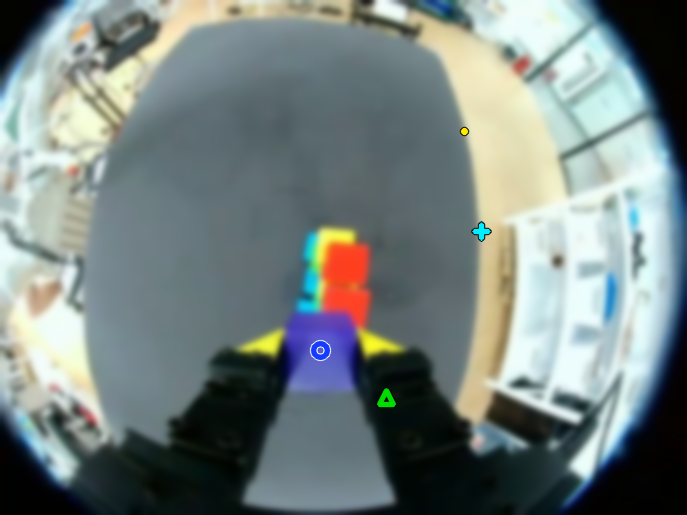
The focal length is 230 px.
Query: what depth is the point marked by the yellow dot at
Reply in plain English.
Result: The image puts the point marked by the yellow dot at a depth of 346 mm.
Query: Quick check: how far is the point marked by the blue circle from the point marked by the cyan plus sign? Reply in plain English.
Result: The estimated distance from the point marked by the cyan plus sign to the point marked by the blue circle is 1438 mm.
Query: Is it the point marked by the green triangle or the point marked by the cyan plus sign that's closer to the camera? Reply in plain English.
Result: Of the point marked by the cyan plus sign and the point marked by the green triangle, the one nearer the lens is the point marked by the green triangle.
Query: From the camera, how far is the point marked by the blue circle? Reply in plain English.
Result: The camera sees the point marked by the blue circle at a depth of 83 mm.
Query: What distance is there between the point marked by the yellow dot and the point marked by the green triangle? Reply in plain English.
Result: The segment joining the point marked by the yellow dot and the point marked by the green triangle has a length of 472 mm.
